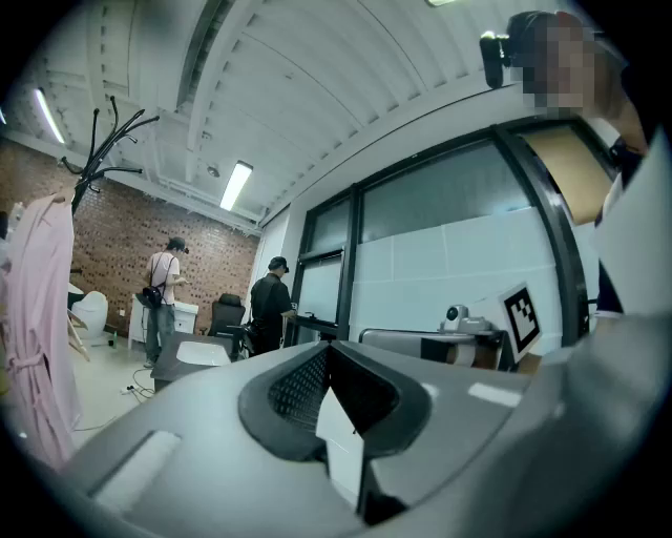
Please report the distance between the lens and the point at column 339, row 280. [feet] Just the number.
5.2
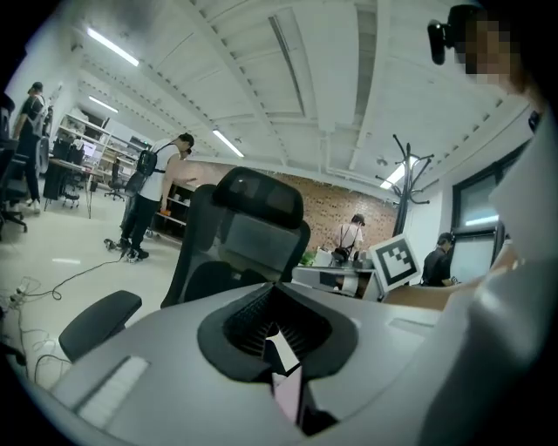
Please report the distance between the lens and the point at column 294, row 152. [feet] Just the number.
10.7
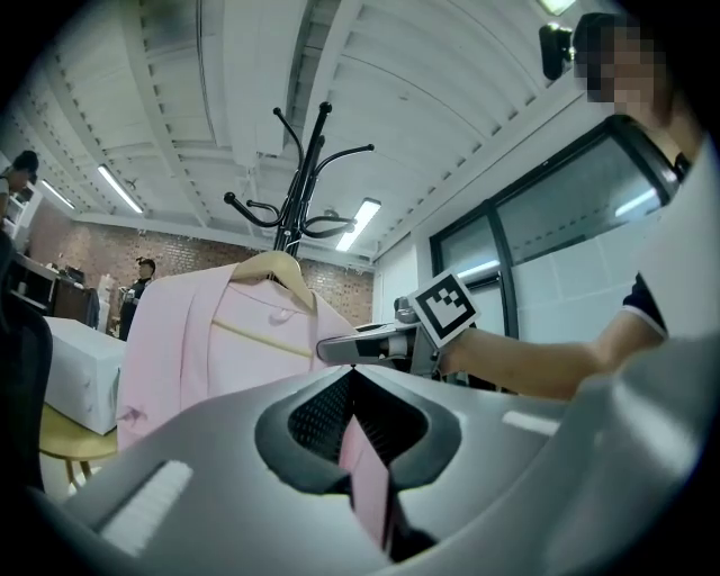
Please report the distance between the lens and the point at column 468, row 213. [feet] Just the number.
5.9
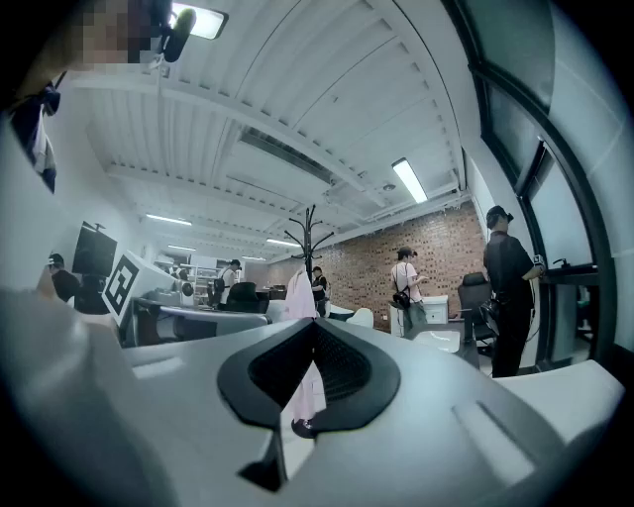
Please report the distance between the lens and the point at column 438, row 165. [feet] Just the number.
6.3
